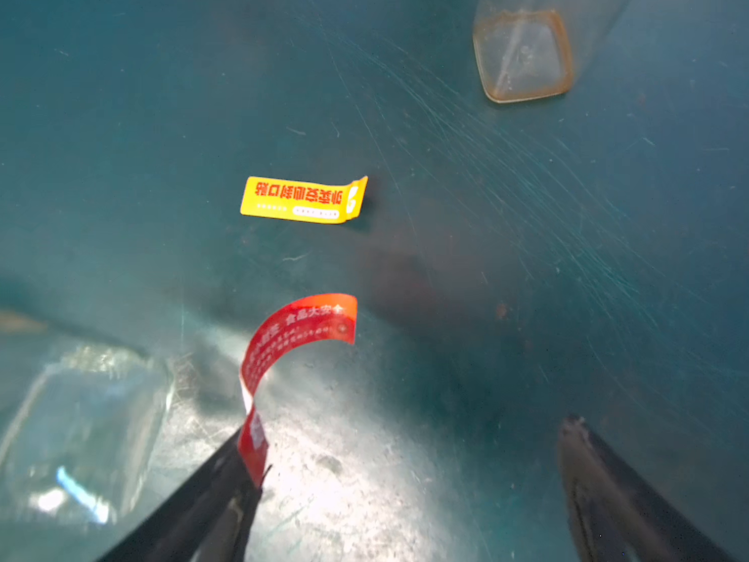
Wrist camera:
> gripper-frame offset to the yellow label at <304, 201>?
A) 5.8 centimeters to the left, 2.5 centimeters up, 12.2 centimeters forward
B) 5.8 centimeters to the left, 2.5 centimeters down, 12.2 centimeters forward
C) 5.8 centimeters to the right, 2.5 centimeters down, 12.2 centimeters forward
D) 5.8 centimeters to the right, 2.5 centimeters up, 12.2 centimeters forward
A
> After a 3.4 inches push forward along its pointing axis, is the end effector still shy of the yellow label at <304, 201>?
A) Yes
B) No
A
